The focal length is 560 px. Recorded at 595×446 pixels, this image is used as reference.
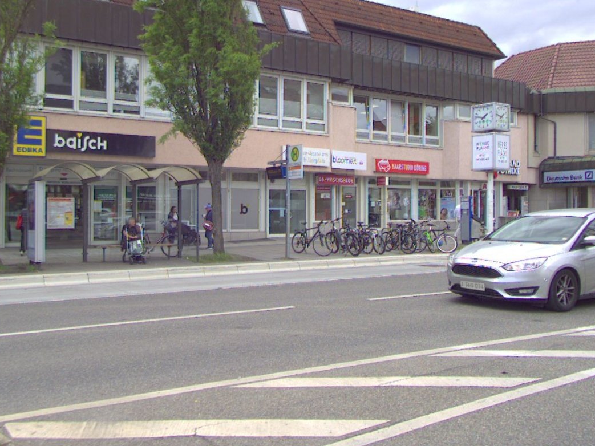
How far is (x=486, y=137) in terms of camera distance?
22176 mm

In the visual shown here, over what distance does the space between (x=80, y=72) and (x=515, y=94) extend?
2486 cm

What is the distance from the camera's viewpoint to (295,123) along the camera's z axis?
24682 mm

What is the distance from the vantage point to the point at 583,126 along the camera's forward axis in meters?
36.2

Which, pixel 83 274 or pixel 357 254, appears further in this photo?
pixel 357 254

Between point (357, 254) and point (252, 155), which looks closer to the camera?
point (357, 254)

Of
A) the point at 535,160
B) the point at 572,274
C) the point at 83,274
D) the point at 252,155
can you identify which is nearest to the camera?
the point at 572,274

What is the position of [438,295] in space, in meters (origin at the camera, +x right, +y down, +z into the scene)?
(2.28, 1.14, 9.67)

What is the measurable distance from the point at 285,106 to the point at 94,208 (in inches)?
361

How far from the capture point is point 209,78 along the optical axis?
1459cm

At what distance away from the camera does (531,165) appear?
36.8 meters

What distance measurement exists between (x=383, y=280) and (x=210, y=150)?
7117mm

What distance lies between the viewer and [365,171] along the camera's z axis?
28611 mm

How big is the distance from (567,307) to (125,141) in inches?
614

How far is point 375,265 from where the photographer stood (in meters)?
15.2

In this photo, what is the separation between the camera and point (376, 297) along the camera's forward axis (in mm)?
9304

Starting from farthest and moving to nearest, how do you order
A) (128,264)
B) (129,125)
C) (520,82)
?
(520,82)
(129,125)
(128,264)

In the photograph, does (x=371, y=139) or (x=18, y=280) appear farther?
(x=371, y=139)

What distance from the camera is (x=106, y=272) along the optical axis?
12917 mm

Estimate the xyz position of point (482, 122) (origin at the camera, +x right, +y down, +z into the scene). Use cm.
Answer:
(691, -369, 2231)

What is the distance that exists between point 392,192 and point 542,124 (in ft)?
39.5

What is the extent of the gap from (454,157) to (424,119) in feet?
8.58

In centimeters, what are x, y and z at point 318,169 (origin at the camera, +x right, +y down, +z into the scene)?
(93, -241, 2651)
